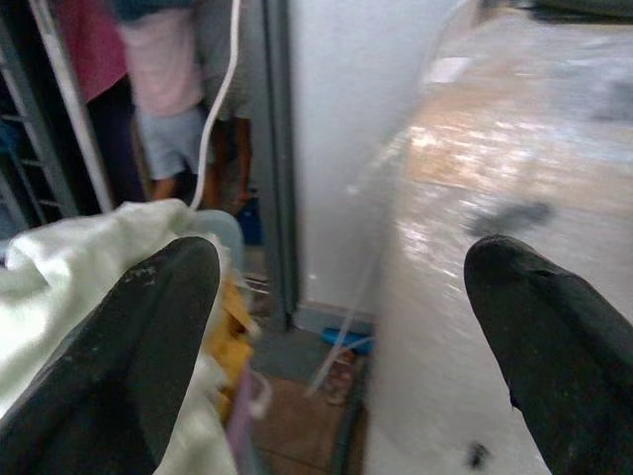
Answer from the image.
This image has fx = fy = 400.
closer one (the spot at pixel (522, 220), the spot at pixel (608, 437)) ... the spot at pixel (608, 437)
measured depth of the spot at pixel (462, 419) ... 13.8 inches
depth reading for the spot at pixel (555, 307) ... 2.7 inches
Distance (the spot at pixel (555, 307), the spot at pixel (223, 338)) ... 12.0 inches
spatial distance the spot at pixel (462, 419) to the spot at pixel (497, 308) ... 12.2 inches
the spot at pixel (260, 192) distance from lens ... 36.6 inches
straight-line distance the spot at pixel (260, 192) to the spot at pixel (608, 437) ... 35.4 inches
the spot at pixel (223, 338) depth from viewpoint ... 13.3 inches
